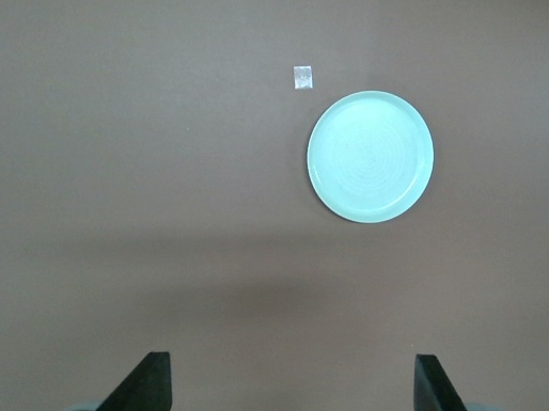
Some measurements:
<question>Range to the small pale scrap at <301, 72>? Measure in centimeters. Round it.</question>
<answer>I'd estimate 56 cm.</answer>
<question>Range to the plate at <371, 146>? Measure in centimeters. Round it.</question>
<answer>I'd estimate 59 cm.</answer>
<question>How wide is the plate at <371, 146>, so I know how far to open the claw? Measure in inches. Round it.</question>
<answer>It's about 7 in across.</answer>
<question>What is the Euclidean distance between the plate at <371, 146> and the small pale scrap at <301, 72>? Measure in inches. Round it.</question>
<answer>approx 6 in</answer>
